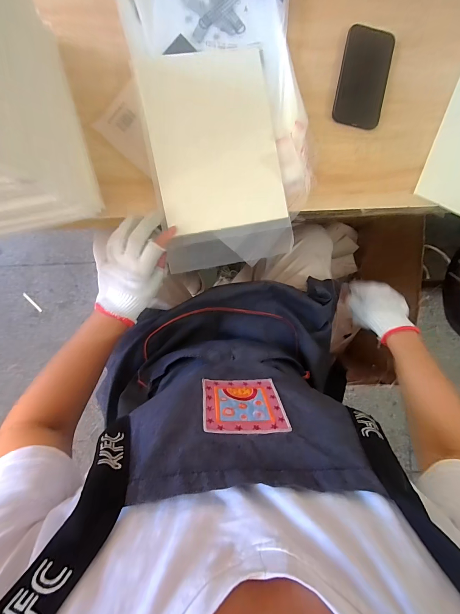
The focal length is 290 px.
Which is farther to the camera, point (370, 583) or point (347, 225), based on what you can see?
point (347, 225)

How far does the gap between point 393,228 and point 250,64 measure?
2.425ft

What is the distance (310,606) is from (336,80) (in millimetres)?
608

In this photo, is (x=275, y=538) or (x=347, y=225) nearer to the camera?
(x=275, y=538)

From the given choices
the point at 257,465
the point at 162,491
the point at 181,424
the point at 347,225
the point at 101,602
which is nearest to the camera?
the point at 101,602

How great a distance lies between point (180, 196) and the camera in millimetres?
431

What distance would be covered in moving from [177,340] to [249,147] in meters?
0.34

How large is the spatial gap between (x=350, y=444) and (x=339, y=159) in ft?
1.38

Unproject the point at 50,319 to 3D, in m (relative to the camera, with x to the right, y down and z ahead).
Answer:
(-0.781, 0.053, 1.245)

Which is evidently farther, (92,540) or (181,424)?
(181,424)

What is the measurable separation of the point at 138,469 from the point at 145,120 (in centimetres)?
44.7

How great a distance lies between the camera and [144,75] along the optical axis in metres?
0.41

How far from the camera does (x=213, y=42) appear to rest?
42.6cm

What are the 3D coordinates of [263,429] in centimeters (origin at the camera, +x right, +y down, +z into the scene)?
(3.1, 11.2, 26.3)

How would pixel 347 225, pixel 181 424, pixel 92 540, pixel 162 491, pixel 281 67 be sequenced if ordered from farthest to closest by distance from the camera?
pixel 347 225
pixel 281 67
pixel 181 424
pixel 162 491
pixel 92 540

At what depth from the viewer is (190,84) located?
428 millimetres

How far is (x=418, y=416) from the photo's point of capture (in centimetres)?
41.1

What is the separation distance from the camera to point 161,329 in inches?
19.88

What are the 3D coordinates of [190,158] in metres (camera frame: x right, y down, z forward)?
(-0.060, -0.224, 0.431)

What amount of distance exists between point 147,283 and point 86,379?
15.4 cm

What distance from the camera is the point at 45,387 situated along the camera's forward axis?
35.3 cm

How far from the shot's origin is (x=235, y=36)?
0.43m

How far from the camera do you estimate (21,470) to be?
0.23m
